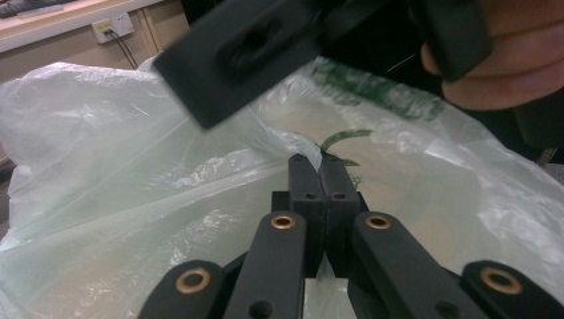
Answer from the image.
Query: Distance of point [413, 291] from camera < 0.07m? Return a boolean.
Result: True
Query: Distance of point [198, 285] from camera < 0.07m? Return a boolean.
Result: True
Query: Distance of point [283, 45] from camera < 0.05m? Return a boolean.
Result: False
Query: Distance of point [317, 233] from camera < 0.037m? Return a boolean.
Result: False
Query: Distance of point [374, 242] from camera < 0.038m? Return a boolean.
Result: False
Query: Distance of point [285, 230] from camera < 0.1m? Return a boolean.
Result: True
